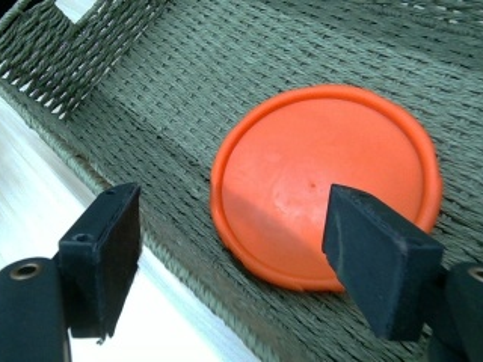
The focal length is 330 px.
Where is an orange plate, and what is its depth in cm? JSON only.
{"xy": [326, 134], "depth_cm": 23.3}
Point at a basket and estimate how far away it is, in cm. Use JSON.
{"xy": [133, 83], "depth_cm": 35.3}
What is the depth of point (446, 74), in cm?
23.6
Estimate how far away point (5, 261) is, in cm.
34.2
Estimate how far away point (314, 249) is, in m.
0.213
